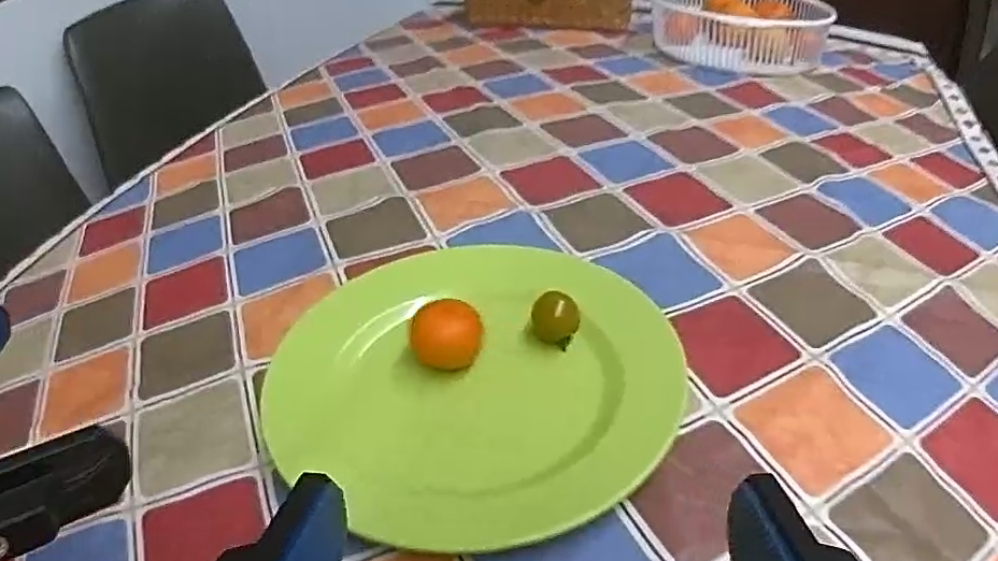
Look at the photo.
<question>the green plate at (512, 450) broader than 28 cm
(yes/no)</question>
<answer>no</answer>
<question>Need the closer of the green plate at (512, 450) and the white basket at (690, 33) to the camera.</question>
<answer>green plate</answer>
